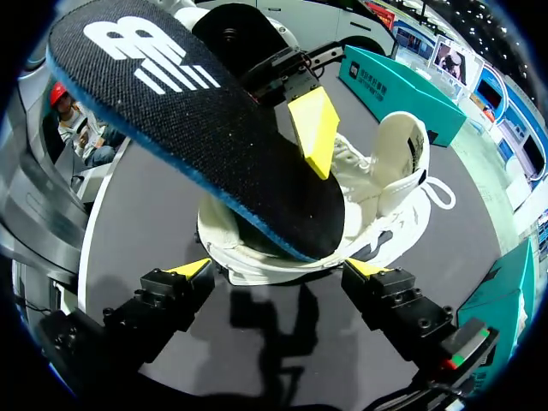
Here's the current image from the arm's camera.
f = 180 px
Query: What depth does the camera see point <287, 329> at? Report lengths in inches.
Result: 6.3 inches
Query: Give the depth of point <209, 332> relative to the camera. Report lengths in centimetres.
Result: 15.0 centimetres
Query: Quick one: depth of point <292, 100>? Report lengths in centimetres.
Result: 8.9 centimetres
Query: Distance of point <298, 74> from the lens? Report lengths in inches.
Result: 3.9 inches
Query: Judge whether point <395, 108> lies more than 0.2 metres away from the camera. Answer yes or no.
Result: Yes
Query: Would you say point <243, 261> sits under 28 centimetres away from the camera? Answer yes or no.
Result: Yes
